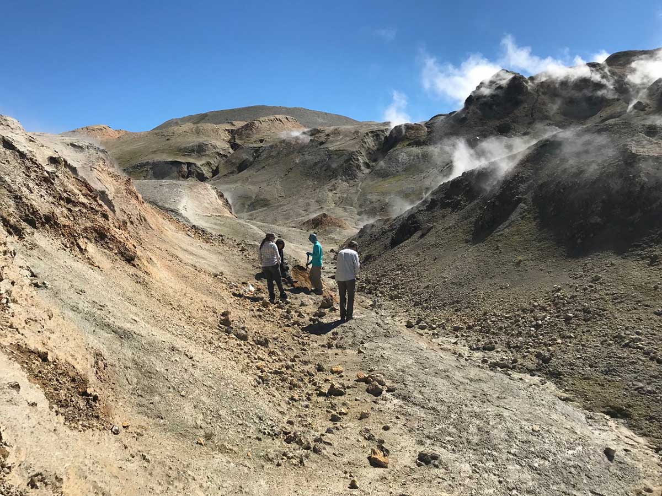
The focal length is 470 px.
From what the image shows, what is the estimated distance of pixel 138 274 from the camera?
26.2ft

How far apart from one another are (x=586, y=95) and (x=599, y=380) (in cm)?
5294

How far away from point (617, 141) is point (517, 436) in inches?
471

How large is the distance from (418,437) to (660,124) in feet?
46.0

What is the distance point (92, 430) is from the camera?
12.5ft

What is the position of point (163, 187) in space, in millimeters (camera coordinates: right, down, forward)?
(-8854, -3194, 24734)

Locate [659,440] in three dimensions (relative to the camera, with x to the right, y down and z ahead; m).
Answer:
(4.27, 2.50, 6.09)

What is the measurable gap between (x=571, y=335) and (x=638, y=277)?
7.57 feet

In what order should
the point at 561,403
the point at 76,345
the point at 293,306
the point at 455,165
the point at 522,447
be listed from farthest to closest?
the point at 455,165
the point at 293,306
the point at 561,403
the point at 522,447
the point at 76,345

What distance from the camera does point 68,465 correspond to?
326cm

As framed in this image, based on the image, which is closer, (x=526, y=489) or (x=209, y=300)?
(x=526, y=489)

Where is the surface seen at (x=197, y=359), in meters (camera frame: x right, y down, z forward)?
(-1.69, 1.41, 5.92)

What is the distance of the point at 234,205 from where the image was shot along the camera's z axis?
5550 cm

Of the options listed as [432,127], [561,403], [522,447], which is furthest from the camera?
[432,127]

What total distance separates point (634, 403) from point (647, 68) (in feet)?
180

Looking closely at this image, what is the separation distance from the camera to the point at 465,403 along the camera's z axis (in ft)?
21.9

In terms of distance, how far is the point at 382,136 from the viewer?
222ft

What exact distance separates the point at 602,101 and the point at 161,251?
52.6 meters

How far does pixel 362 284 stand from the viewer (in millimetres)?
16172

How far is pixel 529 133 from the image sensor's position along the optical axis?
49344 mm

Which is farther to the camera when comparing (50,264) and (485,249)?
(485,249)

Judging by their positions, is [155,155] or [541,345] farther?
[155,155]

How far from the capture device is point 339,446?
206 inches
